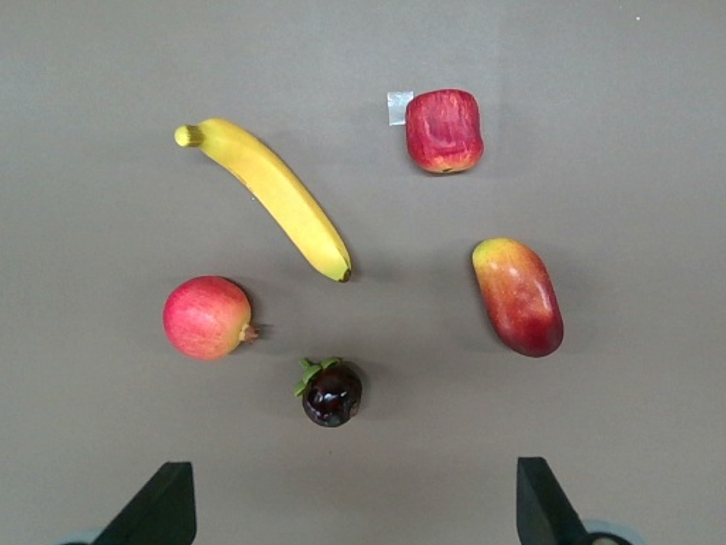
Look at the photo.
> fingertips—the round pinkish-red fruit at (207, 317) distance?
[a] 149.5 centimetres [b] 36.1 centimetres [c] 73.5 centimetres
b
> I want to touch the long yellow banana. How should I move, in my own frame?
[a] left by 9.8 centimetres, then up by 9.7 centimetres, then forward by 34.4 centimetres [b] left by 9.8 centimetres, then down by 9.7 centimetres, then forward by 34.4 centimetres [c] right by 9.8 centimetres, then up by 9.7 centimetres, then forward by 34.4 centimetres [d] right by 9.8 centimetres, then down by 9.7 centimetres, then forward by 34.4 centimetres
a
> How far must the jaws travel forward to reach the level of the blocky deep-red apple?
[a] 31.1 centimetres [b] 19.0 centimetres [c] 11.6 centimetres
a
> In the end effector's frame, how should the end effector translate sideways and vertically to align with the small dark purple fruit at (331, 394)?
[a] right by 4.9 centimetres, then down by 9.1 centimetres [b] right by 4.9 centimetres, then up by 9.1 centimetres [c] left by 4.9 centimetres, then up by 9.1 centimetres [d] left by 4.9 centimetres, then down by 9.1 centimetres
d
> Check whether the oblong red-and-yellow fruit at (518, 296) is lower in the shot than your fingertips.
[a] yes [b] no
b
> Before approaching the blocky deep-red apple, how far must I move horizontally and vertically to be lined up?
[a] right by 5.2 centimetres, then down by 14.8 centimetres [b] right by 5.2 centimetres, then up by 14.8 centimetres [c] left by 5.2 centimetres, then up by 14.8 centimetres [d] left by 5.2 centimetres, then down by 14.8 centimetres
b
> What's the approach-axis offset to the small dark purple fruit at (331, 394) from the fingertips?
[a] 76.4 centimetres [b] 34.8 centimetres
b
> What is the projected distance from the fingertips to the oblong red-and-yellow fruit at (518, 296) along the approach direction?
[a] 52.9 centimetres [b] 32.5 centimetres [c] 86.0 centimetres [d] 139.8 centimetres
b
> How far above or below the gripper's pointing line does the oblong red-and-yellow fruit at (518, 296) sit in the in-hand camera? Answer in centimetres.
up by 0.6 centimetres
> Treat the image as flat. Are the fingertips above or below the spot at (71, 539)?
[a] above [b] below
a
